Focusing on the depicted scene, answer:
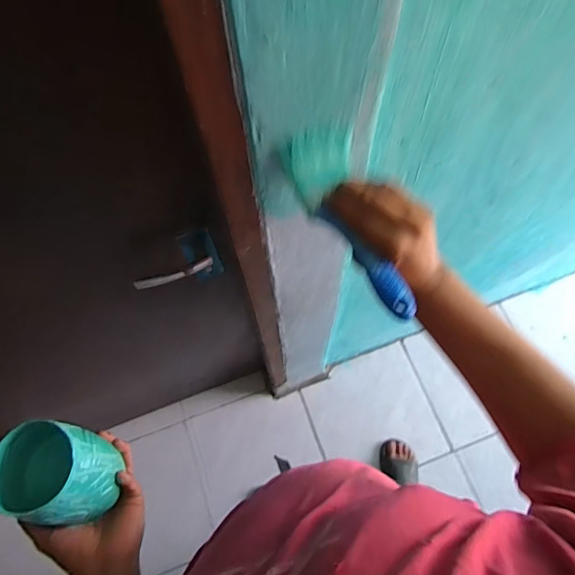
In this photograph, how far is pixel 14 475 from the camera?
1.485 feet

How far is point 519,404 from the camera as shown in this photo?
0.415 m

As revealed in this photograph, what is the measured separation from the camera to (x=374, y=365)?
151.6 cm

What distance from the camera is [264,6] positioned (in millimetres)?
290

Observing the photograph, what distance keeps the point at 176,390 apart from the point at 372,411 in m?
0.623

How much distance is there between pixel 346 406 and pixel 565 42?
1207mm

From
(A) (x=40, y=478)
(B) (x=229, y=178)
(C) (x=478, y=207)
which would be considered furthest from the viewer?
(C) (x=478, y=207)

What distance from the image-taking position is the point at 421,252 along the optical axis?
1.319 feet

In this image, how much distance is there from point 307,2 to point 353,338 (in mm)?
1061

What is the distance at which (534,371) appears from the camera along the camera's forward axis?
403 mm

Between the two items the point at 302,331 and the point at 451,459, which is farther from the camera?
the point at 451,459

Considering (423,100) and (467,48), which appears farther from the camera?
(423,100)

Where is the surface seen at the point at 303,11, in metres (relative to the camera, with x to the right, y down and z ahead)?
(0.011, -0.189, 0.302)

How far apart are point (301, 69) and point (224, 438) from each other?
125.3 centimetres

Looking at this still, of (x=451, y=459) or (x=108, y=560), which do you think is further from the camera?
(x=451, y=459)

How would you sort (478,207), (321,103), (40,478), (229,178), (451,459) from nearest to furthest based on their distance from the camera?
(321,103) → (229,178) → (40,478) → (478,207) → (451,459)

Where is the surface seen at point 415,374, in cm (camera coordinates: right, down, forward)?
(42.2, 28.6, 149.6)

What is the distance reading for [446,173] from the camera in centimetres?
61.4

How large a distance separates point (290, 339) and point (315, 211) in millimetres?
630

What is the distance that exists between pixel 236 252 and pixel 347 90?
0.845 ft

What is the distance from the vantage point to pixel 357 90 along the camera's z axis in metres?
0.385

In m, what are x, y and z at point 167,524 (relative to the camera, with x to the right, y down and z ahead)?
(-0.346, 0.681, 1.337)

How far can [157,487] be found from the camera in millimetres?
1388
